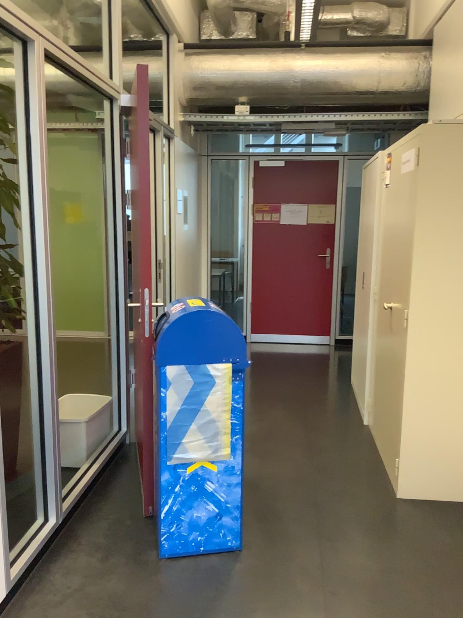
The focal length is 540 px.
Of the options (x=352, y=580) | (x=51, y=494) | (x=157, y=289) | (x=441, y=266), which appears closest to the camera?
(x=352, y=580)

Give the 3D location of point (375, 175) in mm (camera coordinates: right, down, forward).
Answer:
(886, -821, 3304)

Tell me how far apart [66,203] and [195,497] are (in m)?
1.78

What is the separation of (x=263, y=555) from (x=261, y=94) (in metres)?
3.78

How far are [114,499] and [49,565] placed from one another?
21.8 inches

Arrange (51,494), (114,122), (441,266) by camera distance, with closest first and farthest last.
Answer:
(51,494), (441,266), (114,122)

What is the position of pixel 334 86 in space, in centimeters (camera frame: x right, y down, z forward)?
(89, -191, 463)

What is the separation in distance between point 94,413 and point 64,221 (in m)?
1.14

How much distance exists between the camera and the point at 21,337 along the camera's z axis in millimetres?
2709

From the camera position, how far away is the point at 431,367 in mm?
2702

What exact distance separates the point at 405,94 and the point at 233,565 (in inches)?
160

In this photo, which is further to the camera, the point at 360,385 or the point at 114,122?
the point at 360,385

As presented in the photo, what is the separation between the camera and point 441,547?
2.40 meters

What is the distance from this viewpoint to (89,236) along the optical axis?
10.4 feet

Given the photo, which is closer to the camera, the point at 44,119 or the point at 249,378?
the point at 44,119

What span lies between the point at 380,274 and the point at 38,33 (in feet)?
7.47

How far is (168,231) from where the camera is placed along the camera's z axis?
4.69 m

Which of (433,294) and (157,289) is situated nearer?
(433,294)

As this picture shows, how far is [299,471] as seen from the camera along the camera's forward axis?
122 inches

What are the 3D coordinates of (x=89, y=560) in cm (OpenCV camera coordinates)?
(-60, 106, 228)

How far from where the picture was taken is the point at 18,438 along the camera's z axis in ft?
8.11

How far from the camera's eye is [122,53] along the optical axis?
357 cm

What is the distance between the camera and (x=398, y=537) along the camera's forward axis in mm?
2471
